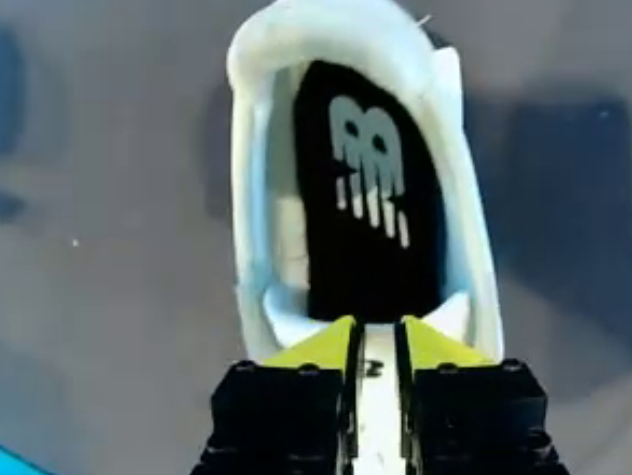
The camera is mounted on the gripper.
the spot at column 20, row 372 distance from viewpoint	30cm
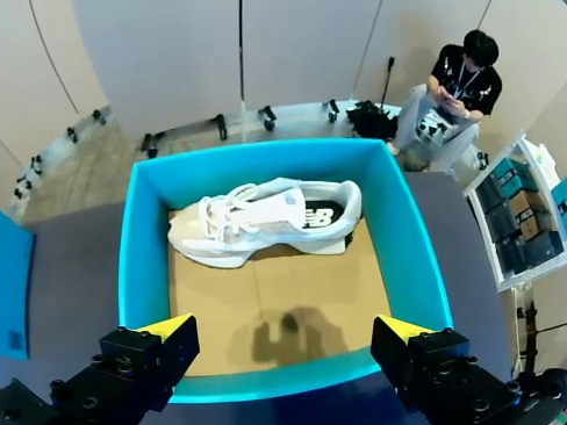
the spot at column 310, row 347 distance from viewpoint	32cm
